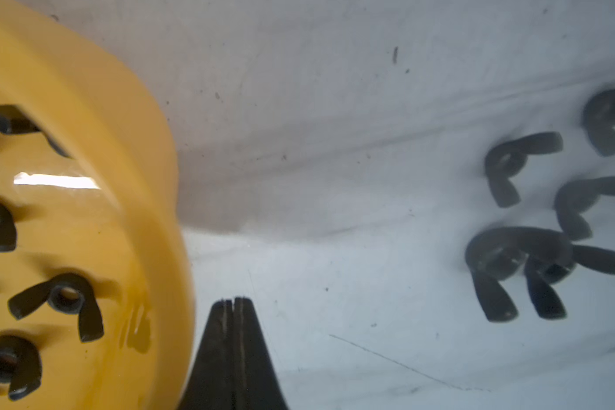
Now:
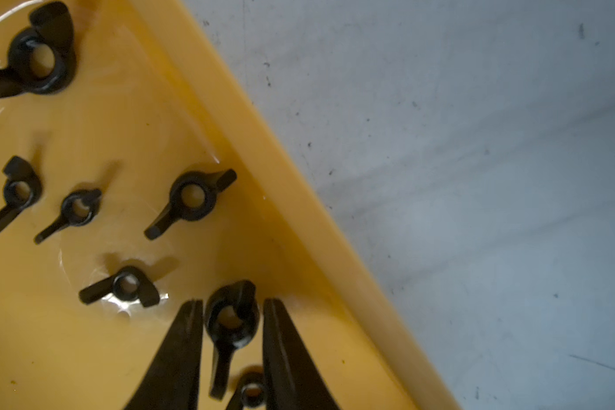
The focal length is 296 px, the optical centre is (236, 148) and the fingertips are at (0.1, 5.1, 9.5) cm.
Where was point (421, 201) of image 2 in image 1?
[216, 192]
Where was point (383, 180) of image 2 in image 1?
[179, 165]
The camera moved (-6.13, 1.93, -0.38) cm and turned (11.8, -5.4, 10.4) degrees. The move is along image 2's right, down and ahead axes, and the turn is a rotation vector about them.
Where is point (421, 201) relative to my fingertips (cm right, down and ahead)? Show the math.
Same point in image 1: (216, 192)
Lens distortion: small
With the camera's turn undone = (216, 192) rotated by (-11.8, 5.4, -10.4) degrees = (258, 257)
Disparity in x = 258 - 421 = -163 px
Pixels from centre = 258 - 236 = 22 px
Depth = (focal length * move right - pixels from centre * move ahead) / disparity = (296 * (-6.13) - 22 * (-0.38)) / (-163) = (-1814.48 - (-8.36)) / (-163) = -1806.12 / (-163) = 11.1 cm
Right of the camera: about 7.0 cm
Down from the camera: about 1.8 cm
Offset = (right, down, depth) - fingertips = (7.0, 1.8, 11.1) - (0.1, 5.1, 9.5) = (6.9, -3.3, 1.6) cm
Between the fingers? no
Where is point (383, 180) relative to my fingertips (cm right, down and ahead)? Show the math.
Same point in image 1: (179, 165)
Lens distortion: small
With the camera's turn undone = (179, 165) rotated by (-11.8, 5.4, -10.4) degrees = (216, 235)
Disparity in x = 216 - 383 = -167 px
Pixels from centre = 216 - 236 = -20 px
Depth = (focal length * move right - pixels from centre * move ahead) / disparity = (296 * (-6.13) - (-20) * (-0.38)) / (-167) = (-1814.48 - 7.6) / (-167) = -1822.08 / (-167) = 10.9 cm
Right of the camera = (x - centre x) * depth / focal length = (383 - 236) * 10.9 / 296 = 5.4 cm
Down from the camera = (y - centre y) * depth / focal length = (180 - 148) * 10.9 / 296 = 1.2 cm
Offset = (right, down, depth) - fingertips = (5.4, 1.2, 10.9) - (0.1, 5.1, 9.5) = (5.3, -3.9, 1.4) cm
Between the fingers? no
